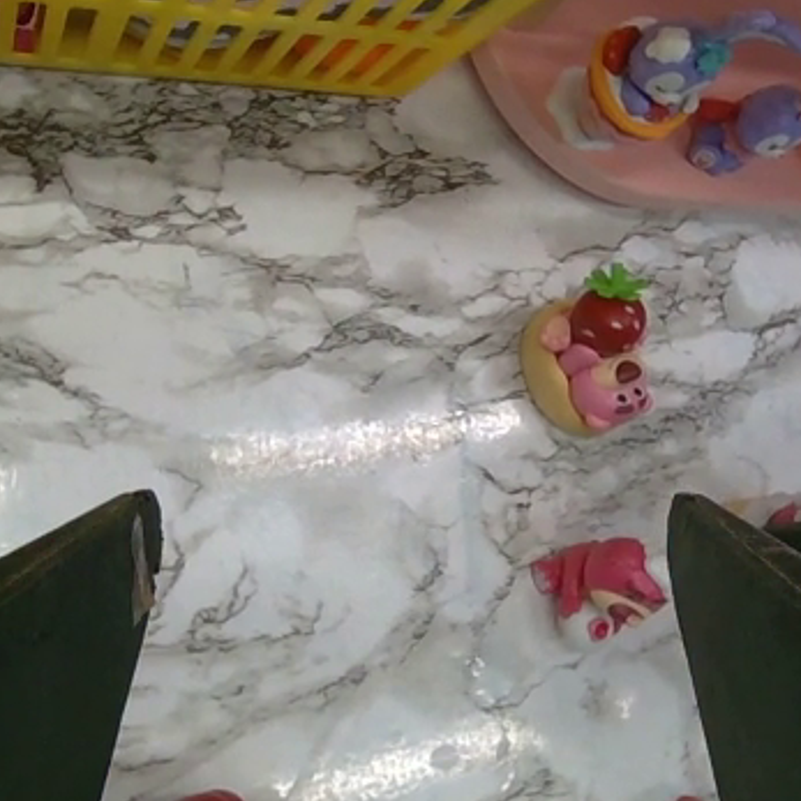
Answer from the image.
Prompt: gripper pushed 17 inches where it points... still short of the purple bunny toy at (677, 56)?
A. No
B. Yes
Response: A.

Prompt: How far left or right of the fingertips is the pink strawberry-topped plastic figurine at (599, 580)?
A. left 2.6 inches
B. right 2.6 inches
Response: B.

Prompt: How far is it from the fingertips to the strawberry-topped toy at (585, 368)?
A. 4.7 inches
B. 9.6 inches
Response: B.

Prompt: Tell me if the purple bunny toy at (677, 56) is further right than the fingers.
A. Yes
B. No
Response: A.

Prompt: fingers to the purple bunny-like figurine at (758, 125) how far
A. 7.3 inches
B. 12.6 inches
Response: B.

